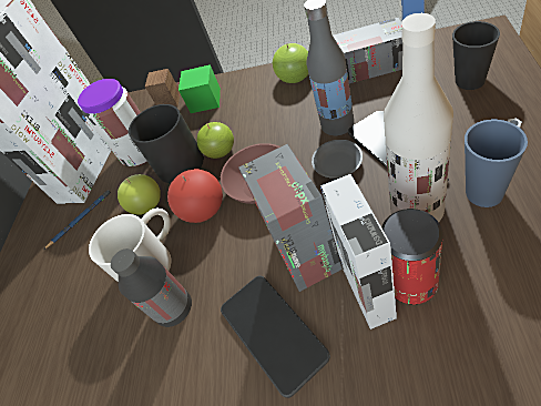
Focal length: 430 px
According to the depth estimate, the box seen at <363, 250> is 395 millimeters from the camera.
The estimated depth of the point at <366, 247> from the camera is 396 millimeters.
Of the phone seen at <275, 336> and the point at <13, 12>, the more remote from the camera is the point at <13, 12>.
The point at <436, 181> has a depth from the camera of 516 millimeters.
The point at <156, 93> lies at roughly 880 millimeters from the camera.
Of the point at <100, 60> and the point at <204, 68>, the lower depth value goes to the point at <204, 68>.
